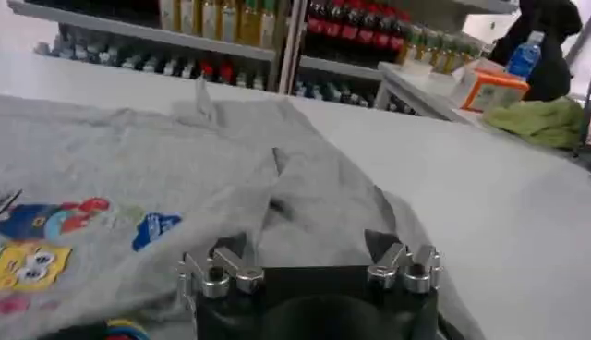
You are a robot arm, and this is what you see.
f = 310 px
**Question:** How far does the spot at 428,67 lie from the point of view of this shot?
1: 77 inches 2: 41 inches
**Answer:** 2: 41 inches

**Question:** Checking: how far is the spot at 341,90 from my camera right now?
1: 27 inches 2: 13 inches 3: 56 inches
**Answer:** 3: 56 inches

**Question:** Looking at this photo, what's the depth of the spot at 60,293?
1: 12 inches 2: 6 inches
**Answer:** 2: 6 inches

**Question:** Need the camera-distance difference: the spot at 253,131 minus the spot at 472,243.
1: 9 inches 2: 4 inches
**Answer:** 2: 4 inches

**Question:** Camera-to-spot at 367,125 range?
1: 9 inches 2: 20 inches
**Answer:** 2: 20 inches

